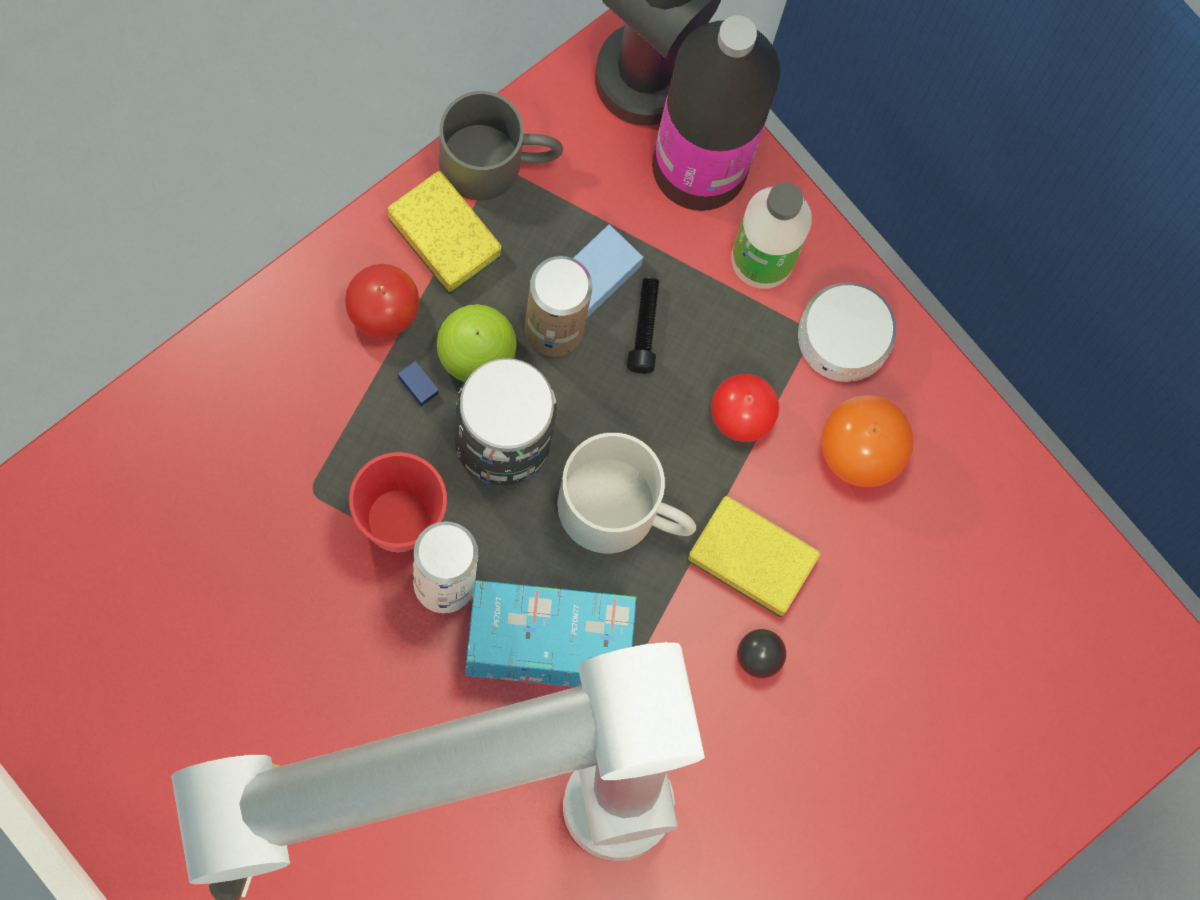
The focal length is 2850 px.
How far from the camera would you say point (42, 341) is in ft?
10.656

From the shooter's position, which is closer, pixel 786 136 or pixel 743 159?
pixel 743 159

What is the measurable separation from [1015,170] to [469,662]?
86.4cm

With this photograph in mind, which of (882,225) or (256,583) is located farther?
(882,225)

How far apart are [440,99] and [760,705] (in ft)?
3.692

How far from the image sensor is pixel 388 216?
2.560 metres

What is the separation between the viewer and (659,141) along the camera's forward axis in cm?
252.5

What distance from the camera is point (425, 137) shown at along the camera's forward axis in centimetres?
333.9

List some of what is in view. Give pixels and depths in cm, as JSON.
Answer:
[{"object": "box", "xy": [608, 264], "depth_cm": 254.2}]

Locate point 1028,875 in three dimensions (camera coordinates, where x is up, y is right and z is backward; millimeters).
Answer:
(-367, 369, -2459)

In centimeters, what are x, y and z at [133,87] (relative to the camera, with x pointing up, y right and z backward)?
(42.3, -54.5, -333.0)

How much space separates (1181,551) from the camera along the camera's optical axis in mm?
3211

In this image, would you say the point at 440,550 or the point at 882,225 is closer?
the point at 440,550

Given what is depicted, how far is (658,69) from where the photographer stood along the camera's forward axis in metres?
2.523

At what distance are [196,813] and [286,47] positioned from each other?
1.541 metres

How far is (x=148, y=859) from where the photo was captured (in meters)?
2.414

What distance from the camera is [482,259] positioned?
2.534 m

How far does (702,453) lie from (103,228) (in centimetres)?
103.5
